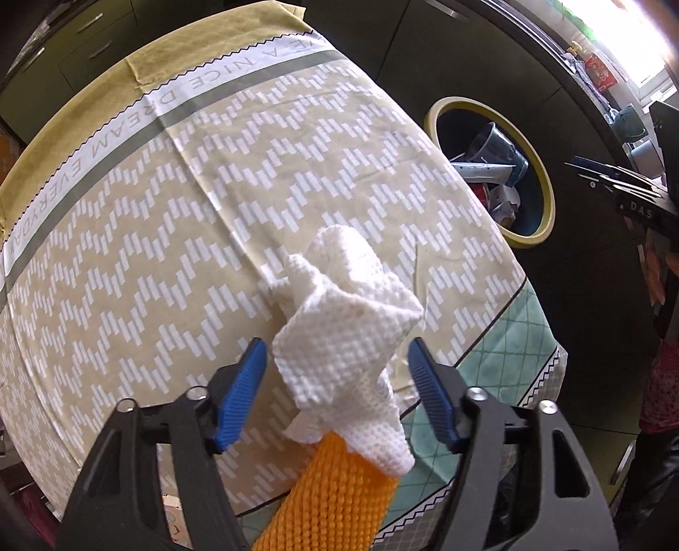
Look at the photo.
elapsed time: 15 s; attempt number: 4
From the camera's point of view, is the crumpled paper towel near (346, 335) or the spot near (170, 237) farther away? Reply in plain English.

The spot near (170, 237), I'd say.

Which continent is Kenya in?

Kenya is in Africa.

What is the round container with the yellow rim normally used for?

Holding rubbish

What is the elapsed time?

The elapsed time is 15 seconds.

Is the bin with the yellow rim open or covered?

The bin is open, with no lid over it.

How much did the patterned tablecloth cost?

I can't tell the tablecloth's price from the photo.

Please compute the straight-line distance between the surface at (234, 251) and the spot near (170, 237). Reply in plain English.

It comes to 4.6 cm.

